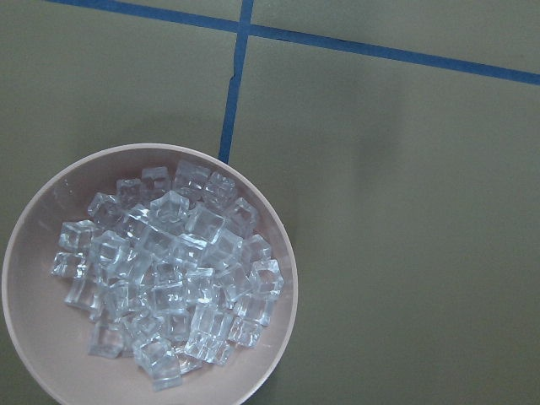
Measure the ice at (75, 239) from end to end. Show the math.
Real size ≈ 2.5 cm
Edge pixels: (73, 252), (80, 221)
Size in pixels = √((80 - 73)² + (252 - 221)²) = 32 px
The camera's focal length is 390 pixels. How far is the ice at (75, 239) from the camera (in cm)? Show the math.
Distance = focal length × real size / size in pixels = 390 × 2.5 / 32 = 30.5 cm
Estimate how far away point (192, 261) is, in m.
0.310
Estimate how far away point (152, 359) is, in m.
0.310
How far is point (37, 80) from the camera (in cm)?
35.5
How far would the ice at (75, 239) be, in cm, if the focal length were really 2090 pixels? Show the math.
Distance = focal length × real size / size in pixels = 2090 × 2.5 / 32 = 163.3 cm
